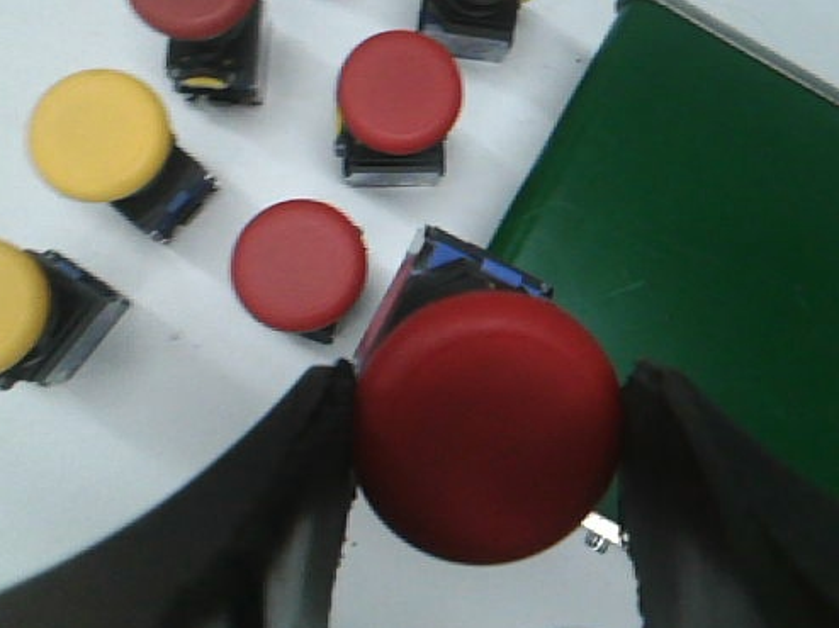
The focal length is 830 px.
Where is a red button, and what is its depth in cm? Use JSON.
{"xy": [486, 398], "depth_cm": 11.5}
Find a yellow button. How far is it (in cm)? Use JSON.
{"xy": [99, 126], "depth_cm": 23.6}
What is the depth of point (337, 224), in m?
0.241
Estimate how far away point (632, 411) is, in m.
0.120
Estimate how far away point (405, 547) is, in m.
0.301
